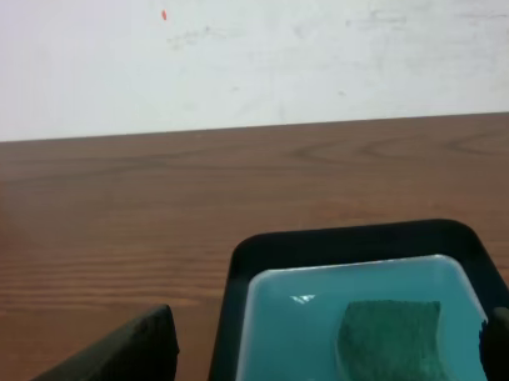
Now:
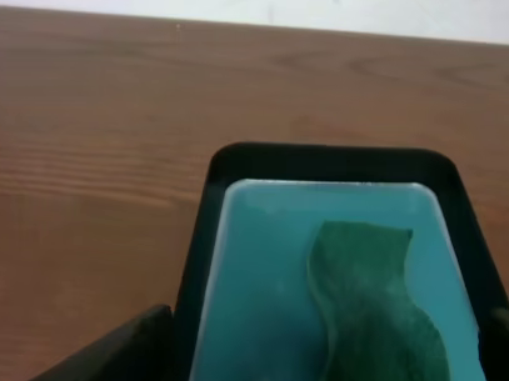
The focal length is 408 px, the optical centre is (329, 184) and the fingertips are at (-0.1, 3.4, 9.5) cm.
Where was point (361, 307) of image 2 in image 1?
out of view
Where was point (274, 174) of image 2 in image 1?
[295, 261]
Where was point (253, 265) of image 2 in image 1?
[281, 358]
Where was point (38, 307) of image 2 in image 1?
out of view
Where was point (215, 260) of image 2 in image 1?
[242, 356]
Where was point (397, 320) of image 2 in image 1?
out of view
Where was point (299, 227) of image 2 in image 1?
[325, 313]
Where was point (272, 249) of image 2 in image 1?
[299, 339]
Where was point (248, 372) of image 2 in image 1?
out of view
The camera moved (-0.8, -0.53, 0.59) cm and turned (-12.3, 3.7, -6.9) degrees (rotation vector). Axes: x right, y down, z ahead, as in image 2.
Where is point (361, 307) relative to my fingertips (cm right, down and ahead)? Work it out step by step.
In image 1: out of view, so can't triangulate
Estimated depth ≈ 23.3 cm
Right of the camera = (x - centre x) · depth / focal length = (361 - 329) · 23.3 / 408 = 1.8 cm
Down from the camera = (y - centre y) · depth / focal length = (307 - 184) · 23.3 / 408 = 7.0 cm
From the fingertips = (right, down, depth) - fingertips = (1.8, 7.0, 23.3) - (-0.1, 3.4, 9.5) = (1.9, 3.6, 13.8) cm
Between the fingers? no
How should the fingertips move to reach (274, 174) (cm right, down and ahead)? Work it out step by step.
In image 1: (295, 261)
Lens distortion: small
Without the rotation = (295, 261) rotated by (12.3, -3.7, 6.9) degrees = (265, 167)
Disparity in x = 265 - 274 = -9 px, too small to triangulate
Estimated depth ≈ 32.6 cm
Right of the camera = (x - centre x) · depth / focal length = (274 - 329) · 32.6 / 408 = -4.4 cm
Down from the camera = (y - centre y) · depth / focal length = (174 - 184) · 32.6 / 408 = -0.8 cm
From the fingertips = (right, down, depth) - fingertips = (-4.4, -0.8, 32.6) - (-0.1, 3.4, 9.5) = (-4.3, -4.2, 23.1) cm
Between the fingers? no
